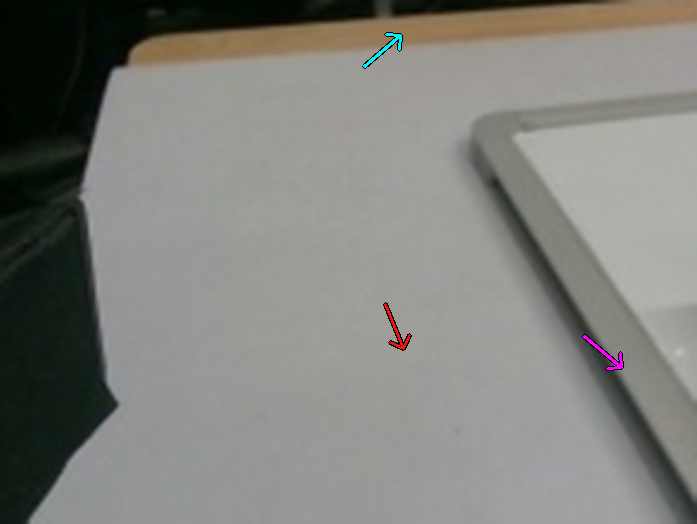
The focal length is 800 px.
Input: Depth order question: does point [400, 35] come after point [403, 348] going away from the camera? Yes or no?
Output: Yes.
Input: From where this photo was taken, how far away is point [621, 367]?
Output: 0.231 metres.
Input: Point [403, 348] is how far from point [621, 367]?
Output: 0.068 metres.
